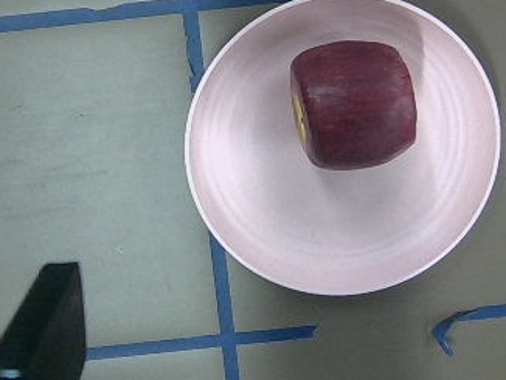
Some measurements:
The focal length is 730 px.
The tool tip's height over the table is 12.6 in.
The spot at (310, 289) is 0.9 in above the table.
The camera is 18.3 in above the table.
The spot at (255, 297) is 0.0 in above the table.
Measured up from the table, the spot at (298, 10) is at 0.8 in.
